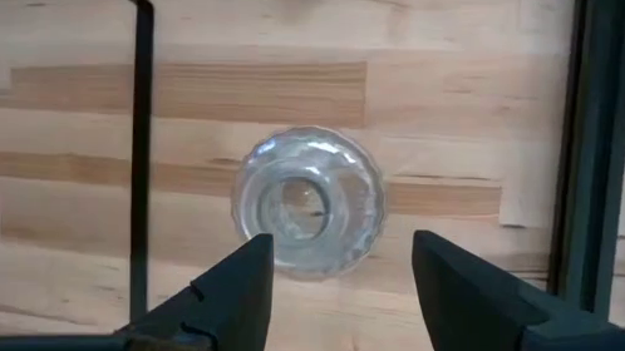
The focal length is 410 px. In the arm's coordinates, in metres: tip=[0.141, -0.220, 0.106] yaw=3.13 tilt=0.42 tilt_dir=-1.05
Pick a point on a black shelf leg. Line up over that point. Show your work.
Black shelf leg: at (142, 142)
Going straight down, the gripper lands at: (373, 213)
Offset right in the picture: about -0.137 m
Offset up in the picture: about 0.040 m
Picture right, in the arm's axes = (cos(yaw), sin(yaw)) = (cos(3.13), sin(3.13)) = (-1.000, 0.012)
Picture up, in the arm's axes = (-sin(yaw), cos(yaw)) = (-0.012, -1.000)
Move = offset right * picture right + offset up * picture up = -0.137 * (-1.000, 0.012) + 0.040 * (-0.012, -1.000) = (0.137, -0.042) m
Target = tip + move = (0.141, -0.220) + (0.137, -0.042) = (0.278, -0.262) m
Length of the move = sqrt(0.137^2 + (-0.042)^2) = 0.143 m
Lined up before the move (within 0.02 m)? 0.143 >= 0.02, so no
